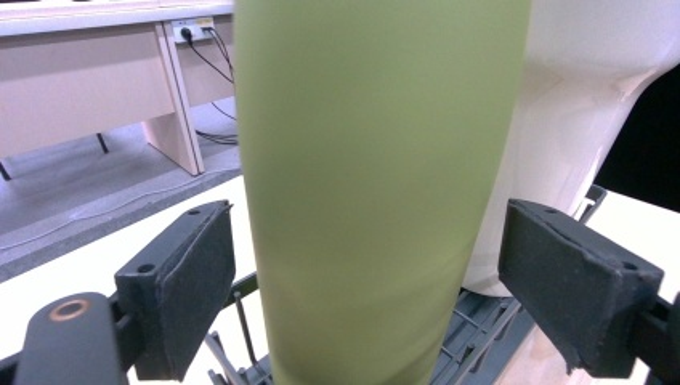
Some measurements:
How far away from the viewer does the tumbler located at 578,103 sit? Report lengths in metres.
It's roughly 0.143 m from the lens.
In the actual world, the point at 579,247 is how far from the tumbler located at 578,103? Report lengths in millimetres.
My estimate is 99 mm.
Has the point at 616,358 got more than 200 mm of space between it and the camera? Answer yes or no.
No
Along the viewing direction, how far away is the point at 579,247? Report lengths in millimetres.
The camera is 72 mm from the point at 579,247.
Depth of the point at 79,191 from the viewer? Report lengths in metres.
I'd say 1.593 m.
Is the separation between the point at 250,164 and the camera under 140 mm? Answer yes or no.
Yes
